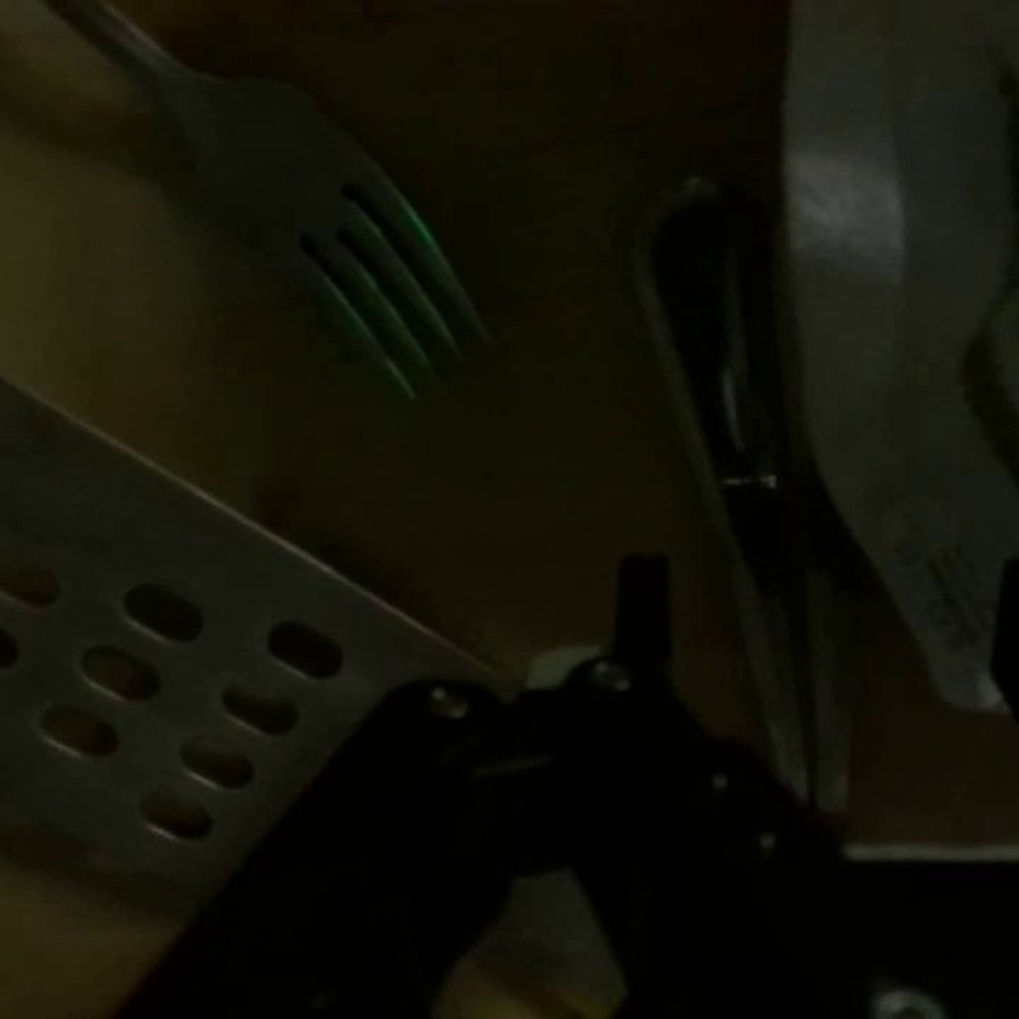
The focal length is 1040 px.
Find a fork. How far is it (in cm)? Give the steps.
Location: (297, 186)
Endpoints: (220, 216), (323, 112)
Size in pixels = √((323 - 220)² + (216 - 112)²) = 146 px
True size ≈ 2.7 cm
Distance from the camera = focal length · true size / size in pixels = 1040 · 2.7 / 146 = 19.2 cm
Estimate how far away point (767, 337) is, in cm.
18.6
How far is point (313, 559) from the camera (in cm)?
20.2
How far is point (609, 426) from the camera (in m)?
0.194
